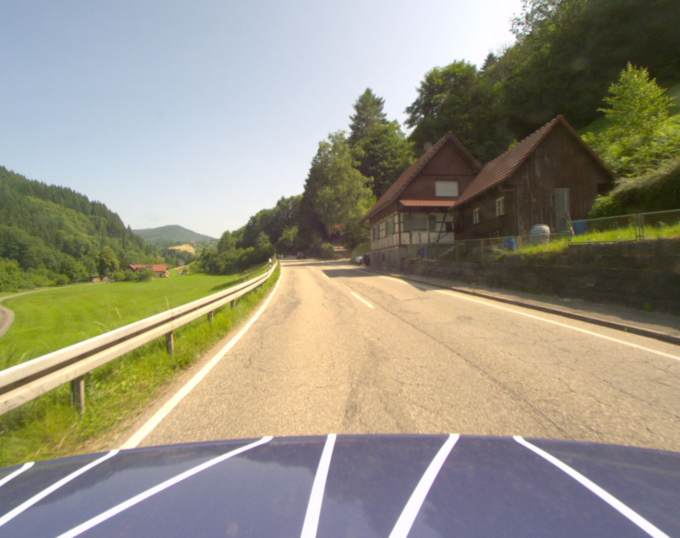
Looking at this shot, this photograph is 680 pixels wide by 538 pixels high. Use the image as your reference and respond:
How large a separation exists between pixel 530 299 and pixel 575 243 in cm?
230

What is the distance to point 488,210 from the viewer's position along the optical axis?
671 inches

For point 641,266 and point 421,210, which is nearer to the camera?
point 641,266

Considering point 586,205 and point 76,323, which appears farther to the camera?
point 76,323

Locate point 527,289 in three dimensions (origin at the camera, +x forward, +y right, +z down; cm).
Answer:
(1130, 575, 62)

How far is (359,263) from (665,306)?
32.2 metres

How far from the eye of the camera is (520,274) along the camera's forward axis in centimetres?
1168

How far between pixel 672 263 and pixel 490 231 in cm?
966

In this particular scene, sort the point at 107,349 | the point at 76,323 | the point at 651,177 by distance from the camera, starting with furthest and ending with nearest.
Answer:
the point at 76,323 > the point at 651,177 > the point at 107,349

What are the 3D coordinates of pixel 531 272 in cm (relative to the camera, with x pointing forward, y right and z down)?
(1114, 583, 10)

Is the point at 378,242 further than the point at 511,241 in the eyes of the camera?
Yes

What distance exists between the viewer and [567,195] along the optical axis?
1418cm

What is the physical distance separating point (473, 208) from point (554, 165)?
4960 millimetres

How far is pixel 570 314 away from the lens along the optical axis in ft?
27.6

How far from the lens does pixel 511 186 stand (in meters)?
14.3

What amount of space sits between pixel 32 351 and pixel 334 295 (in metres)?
40.8

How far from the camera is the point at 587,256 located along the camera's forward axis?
30.6ft

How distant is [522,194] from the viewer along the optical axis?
559 inches

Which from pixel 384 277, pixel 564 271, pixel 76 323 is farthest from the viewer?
pixel 76 323

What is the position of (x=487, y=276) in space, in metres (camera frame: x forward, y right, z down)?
(13.45, 5.43, 0.28)

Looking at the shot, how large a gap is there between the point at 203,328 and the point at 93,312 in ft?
247

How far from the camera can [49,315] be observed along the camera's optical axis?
219 ft

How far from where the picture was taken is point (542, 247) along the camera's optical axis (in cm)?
1099
